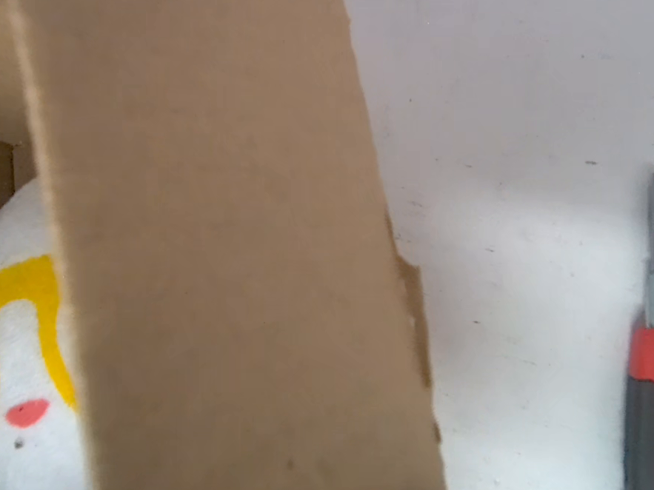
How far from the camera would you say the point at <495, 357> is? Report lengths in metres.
about 0.199 m
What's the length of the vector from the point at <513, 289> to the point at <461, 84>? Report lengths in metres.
about 0.080 m
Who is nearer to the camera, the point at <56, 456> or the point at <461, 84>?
the point at <56, 456>
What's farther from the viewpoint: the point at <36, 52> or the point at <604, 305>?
the point at <604, 305>
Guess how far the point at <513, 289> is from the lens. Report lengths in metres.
about 0.198 m
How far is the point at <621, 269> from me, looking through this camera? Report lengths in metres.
about 0.192 m
